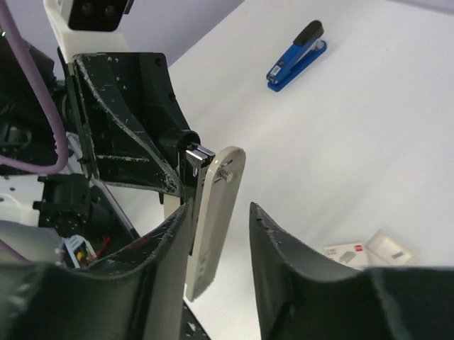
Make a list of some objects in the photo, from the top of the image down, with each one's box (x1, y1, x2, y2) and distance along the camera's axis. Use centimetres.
- blue stapler: [267, 21, 327, 91], 53.6 cm
- white card: [322, 242, 370, 270], 36.8 cm

